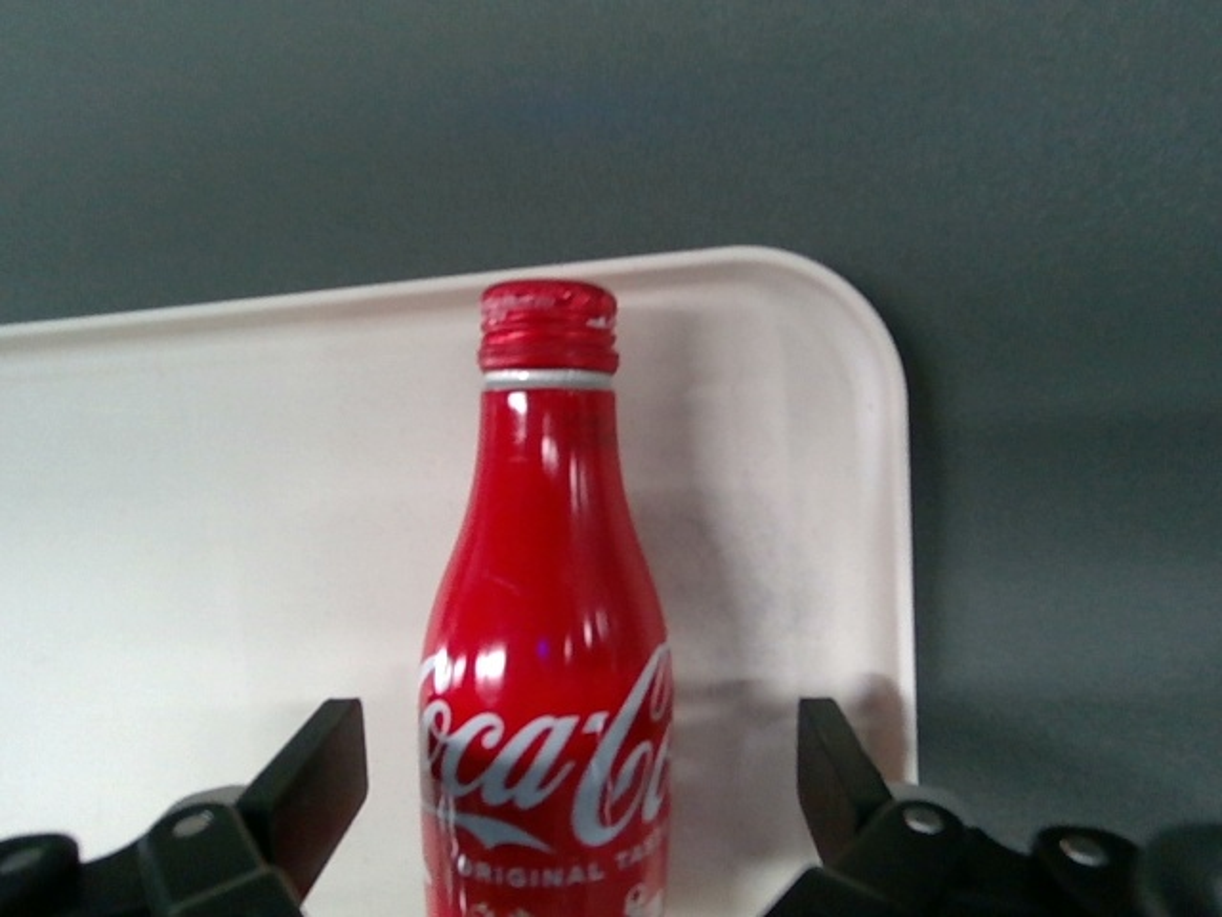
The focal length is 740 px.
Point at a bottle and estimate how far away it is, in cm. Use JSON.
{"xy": [545, 669], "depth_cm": 13.2}
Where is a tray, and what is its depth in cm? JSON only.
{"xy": [235, 478], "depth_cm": 20.5}
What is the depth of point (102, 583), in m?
0.22
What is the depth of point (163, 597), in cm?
21.1
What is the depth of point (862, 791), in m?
0.10
